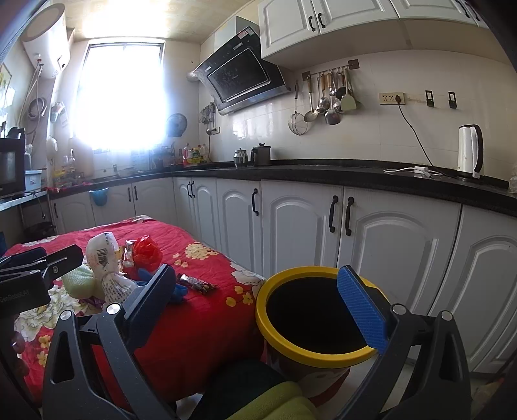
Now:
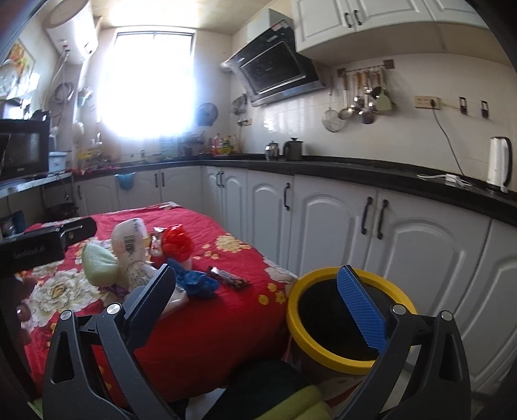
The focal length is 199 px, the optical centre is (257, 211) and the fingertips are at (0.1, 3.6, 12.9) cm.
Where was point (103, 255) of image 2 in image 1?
[80, 268]
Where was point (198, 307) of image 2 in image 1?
[168, 312]
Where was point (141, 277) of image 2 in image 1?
[114, 286]
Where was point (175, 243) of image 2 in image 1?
[145, 254]
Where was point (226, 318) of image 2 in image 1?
[196, 322]
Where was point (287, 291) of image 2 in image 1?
[255, 292]
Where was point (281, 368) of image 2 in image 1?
[259, 367]
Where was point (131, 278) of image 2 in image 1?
[106, 289]
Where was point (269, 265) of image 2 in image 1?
[236, 269]
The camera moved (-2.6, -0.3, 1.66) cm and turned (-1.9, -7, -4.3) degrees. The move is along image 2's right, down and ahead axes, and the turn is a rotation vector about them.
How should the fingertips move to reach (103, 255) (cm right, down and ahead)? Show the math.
In image 1: (80, 268)
Lens distortion: too large to triangulate
Depth by eye: about 23.2 cm
Right of the camera: about -23.5 cm
Down from the camera: about 6.6 cm
Offset = (right, down, depth) - fingertips = (-23.5, 6.6, 23.2) - (0.1, 3.6, 12.9) = (-23.6, 3.0, 10.3) cm
Between the fingers? no
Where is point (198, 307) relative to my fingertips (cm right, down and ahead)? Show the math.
In image 1: (168, 312)
Lens distortion: too large to triangulate
Depth by eye: about 25.4 cm
Right of the camera: about -8.5 cm
Down from the camera: about 13.8 cm
Offset = (right, down, depth) - fingertips = (-8.5, 13.8, 25.4) - (0.1, 3.6, 12.9) = (-8.6, 10.2, 12.5) cm
Between the fingers? no
